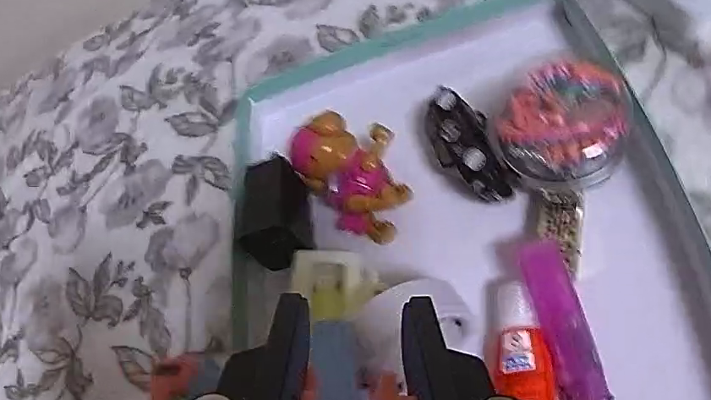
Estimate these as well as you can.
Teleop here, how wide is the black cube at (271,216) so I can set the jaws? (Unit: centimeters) 4.2 cm or so.
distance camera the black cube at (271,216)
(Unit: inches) Depth: 10.6 in.
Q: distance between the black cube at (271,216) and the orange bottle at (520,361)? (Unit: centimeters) 14.3 cm
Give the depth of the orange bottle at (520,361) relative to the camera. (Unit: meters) I'd say 0.200 m.
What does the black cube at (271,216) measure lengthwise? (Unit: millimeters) Estimated 62 mm.
